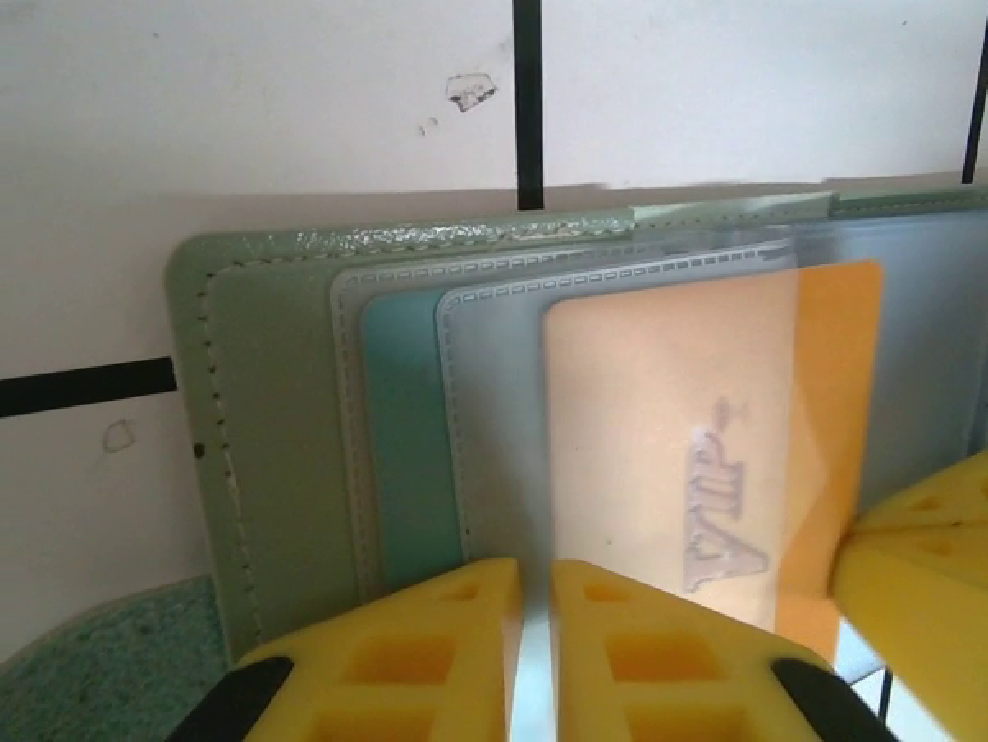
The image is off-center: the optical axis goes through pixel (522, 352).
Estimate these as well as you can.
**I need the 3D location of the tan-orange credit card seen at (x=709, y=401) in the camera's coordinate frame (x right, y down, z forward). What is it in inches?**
[1.1, 0.3, 3.9]

